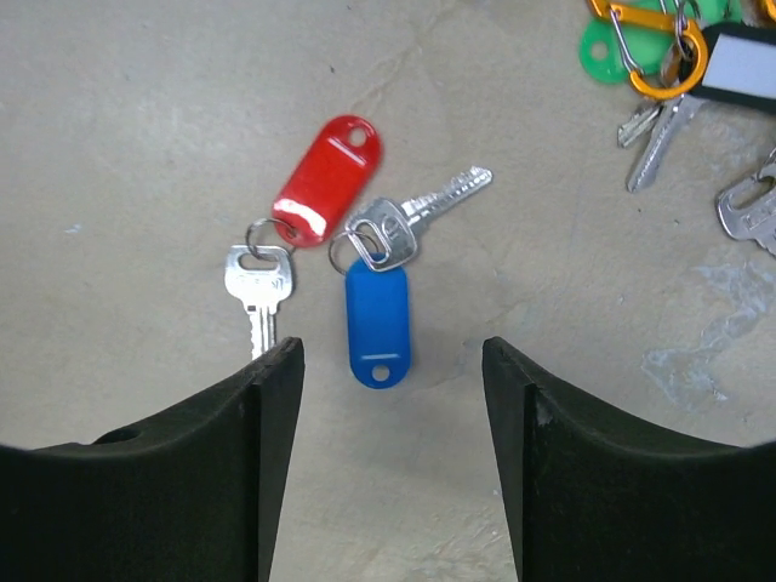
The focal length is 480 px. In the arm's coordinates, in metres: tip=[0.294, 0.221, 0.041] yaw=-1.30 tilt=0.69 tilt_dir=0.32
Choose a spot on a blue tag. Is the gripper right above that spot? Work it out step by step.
Blue tag: pixel (376, 296)
Where the gripper would land: (395, 329)
Error right in the image: about -0.007 m
Error up in the image: about 0.011 m
Image right, in the arm's axes = (cos(yaw), sin(yaw)) = (cos(-1.30), sin(-1.30)) = (0.267, -0.964)
Image up, in the arm's axes = (-sin(yaw), cos(yaw)) = (0.964, 0.267)
Move = error right * image right + error up * image up = -0.007 * (0.267, -0.964) + 0.011 * (0.964, 0.267) = (0.009, 0.010) m
Target = tip + move = (0.294, 0.221) + (0.009, 0.010) = (0.303, 0.231) m
Length of the move = sqrt(0.009^2 + 0.010^2) = 0.013 m
Lined up (within 0.02 m)? 0.013 < 0.02, so yes
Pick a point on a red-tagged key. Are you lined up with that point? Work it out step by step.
Red-tagged key: pixel (343, 157)
Where the gripper would land: (395, 329)
Error right in the image: about -0.018 m
Error up in the image: about 0.059 m
Image right, in the arm's axes = (cos(yaw), sin(yaw)) = (cos(-1.30), sin(-1.30)) = (0.267, -0.964)
Image up, in the arm's axes = (-sin(yaw), cos(yaw)) = (0.964, 0.267)
Move = error right * image right + error up * image up = -0.018 * (0.267, -0.964) + 0.059 * (0.964, 0.267) = (0.052, 0.033) m
Target = tip + move = (0.294, 0.221) + (0.052, 0.033) = (0.346, 0.254) m
Length of the move = sqrt(0.052^2 + 0.033^2) = 0.062 m
Lined up (within 0.02 m)? 0.062 >= 0.02, so no
